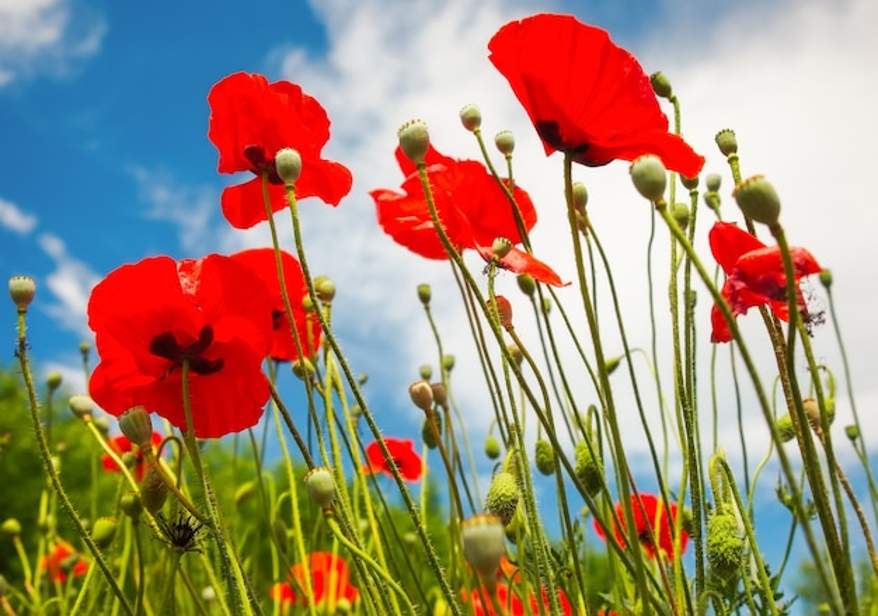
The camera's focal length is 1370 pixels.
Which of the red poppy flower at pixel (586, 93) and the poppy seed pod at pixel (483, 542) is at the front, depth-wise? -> the poppy seed pod
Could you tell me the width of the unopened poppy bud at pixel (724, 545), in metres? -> 0.013 m
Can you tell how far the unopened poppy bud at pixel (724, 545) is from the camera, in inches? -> 18.9 in
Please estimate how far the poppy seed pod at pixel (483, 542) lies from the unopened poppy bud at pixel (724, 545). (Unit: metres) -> 0.171 m
